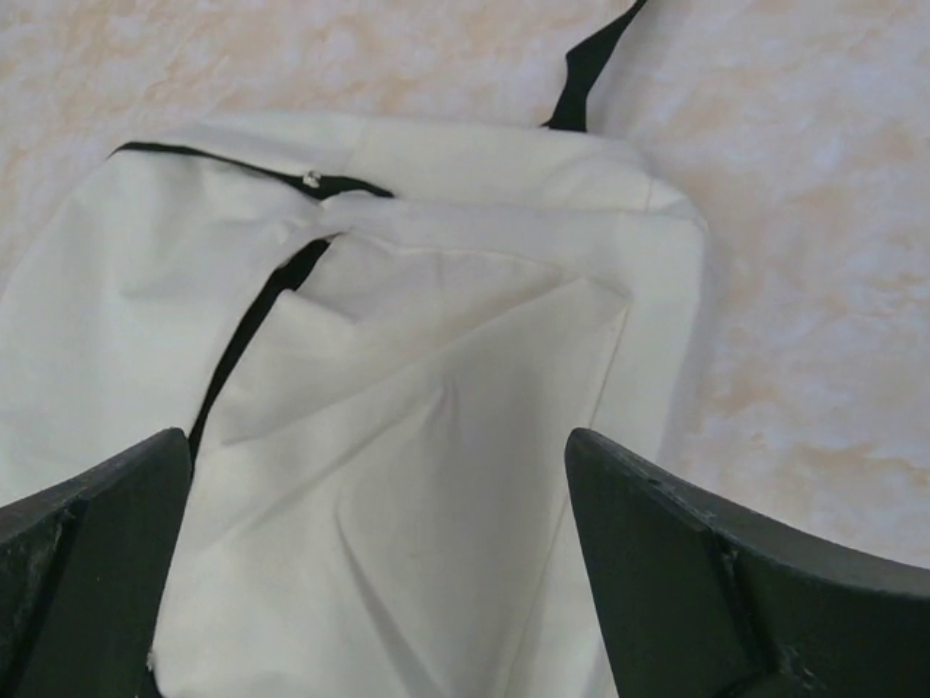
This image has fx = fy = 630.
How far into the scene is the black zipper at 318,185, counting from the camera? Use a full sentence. The z-distance from the camera to the black zipper at 318,185 is 13.9 in.
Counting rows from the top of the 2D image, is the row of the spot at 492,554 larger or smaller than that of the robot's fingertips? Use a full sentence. The row number is larger for the spot at 492,554.
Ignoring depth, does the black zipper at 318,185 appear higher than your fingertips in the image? Yes.
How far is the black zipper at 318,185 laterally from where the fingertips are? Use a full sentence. Relative to the jaws, the side-to-side position of the black zipper at 318,185 is 1.5 in left.
